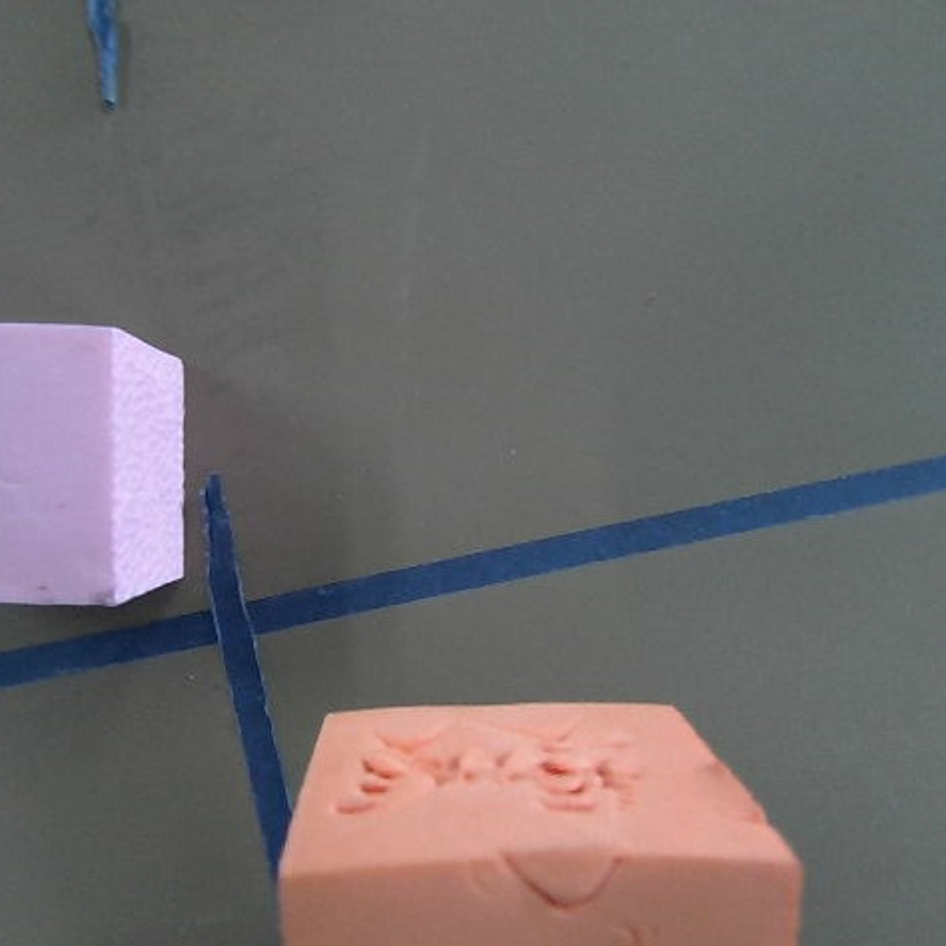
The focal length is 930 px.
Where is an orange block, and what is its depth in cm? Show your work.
Location: (460, 829)
Endpoints: (290, 831), (775, 831)
Apparent size = 775 − 290 = 485 px
Physical size ≈ 6.6 cm
Depth = focal length × physical size ÷ apparent size = 930 × 6.6 ÷ 485 = 12.7 cm
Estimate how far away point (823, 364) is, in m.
0.264
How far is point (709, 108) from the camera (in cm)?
26.2
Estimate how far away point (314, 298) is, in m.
0.257
